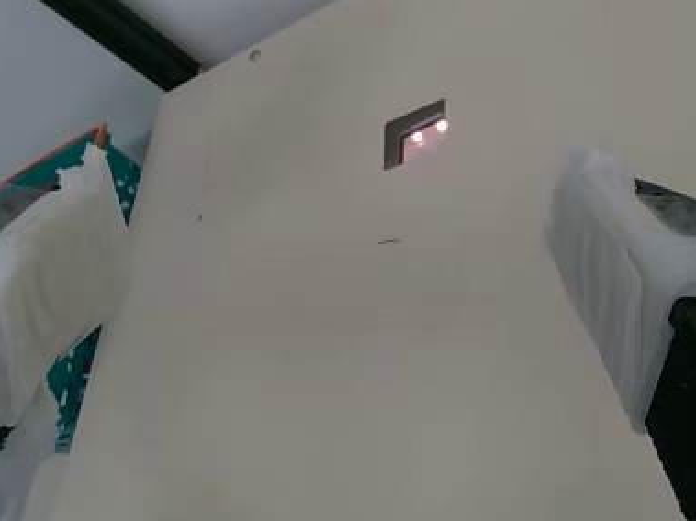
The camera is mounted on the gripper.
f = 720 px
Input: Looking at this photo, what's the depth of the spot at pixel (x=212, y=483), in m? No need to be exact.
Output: 0.59
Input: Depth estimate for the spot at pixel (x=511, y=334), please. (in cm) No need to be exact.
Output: 47
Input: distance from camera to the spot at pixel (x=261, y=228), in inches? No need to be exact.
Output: 27
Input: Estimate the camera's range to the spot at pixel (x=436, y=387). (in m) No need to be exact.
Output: 0.49
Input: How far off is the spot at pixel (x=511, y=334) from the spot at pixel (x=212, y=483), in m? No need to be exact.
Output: 0.28
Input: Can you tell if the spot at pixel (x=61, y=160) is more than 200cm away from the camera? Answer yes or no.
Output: no
